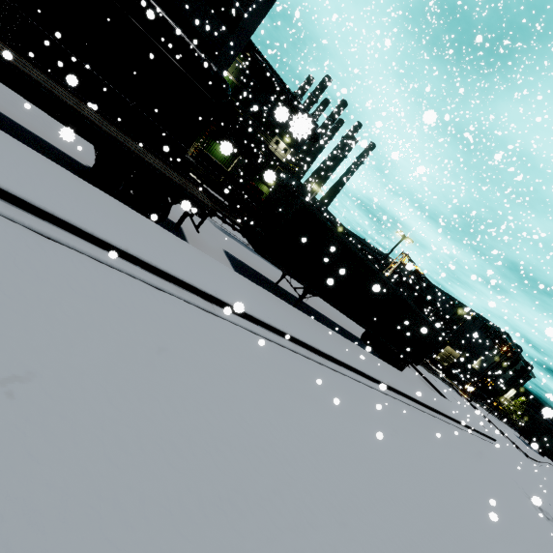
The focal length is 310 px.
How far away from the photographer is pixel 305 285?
13946 mm

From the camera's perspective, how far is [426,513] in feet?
20.6

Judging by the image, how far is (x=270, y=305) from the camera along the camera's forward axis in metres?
10.2

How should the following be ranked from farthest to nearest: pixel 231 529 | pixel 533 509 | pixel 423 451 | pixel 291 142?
pixel 291 142
pixel 533 509
pixel 423 451
pixel 231 529

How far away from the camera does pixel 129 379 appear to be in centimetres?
376

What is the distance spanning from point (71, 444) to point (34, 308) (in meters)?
1.79

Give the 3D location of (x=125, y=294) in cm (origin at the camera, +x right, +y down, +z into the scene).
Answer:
(-257, 31, 528)

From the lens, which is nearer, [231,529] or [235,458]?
[231,529]

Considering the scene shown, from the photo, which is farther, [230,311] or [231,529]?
[230,311]

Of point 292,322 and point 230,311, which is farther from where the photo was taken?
point 292,322

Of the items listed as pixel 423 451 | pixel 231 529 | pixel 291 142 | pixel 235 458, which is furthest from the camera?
pixel 291 142

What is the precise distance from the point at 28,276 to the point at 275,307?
7.13 metres

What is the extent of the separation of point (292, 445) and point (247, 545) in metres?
2.04

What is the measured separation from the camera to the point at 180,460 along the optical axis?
3312mm

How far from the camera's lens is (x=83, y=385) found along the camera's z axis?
10.7 feet

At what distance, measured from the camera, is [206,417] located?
4.13 meters

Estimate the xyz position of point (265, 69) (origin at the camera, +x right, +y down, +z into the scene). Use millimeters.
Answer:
(-1254, -23465, 35810)

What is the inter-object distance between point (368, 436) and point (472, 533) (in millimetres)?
3137

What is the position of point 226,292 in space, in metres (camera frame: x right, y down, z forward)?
(-1.32, 0.43, 8.19)

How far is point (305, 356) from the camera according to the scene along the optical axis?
9131 millimetres

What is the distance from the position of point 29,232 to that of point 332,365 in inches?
337

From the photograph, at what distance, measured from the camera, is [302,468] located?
183 inches

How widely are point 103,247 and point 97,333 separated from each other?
239 centimetres
